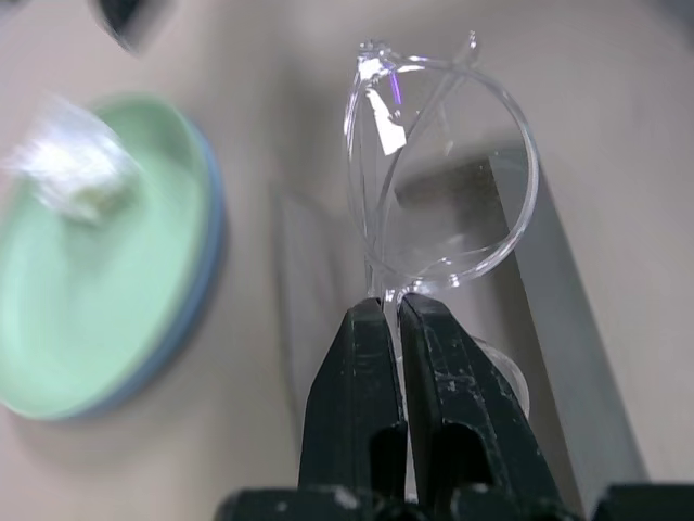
> In terms of distance to the camera, which is greater: the point at (274, 457) or the point at (192, 128)? Answer in a sentence.
Of the point at (274, 457) and the point at (192, 128), the more remote from the camera is the point at (192, 128).
> Determine whether the point at (89, 283) is located at a distance greater than 20 inches from the camera.
No
> How far is the point at (672, 252) from where the picture was taken in inches? Round it. Answer in a sentence.
The z-distance from the camera to the point at (672, 252) is 6 inches.
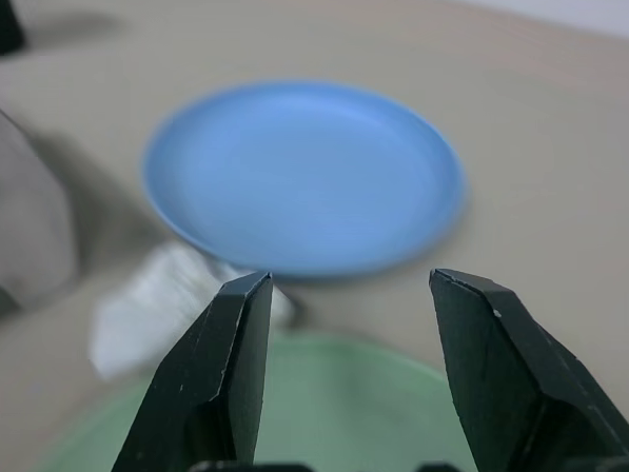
> In terms of distance to the camera, which is greater: the point at (552, 420) or the point at (238, 121)? Answer in a sentence.
Of the point at (552, 420) and the point at (238, 121), the more remote from the camera is the point at (238, 121).
> Determine whether the point at (511, 398) is located at a distance greater than 1.4 inches from the camera.
Yes
> How far is the point at (480, 458) from where the picture was taken in inches? Round it. Answer in a sentence.
The z-distance from the camera to the point at (480, 458) is 3 inches.
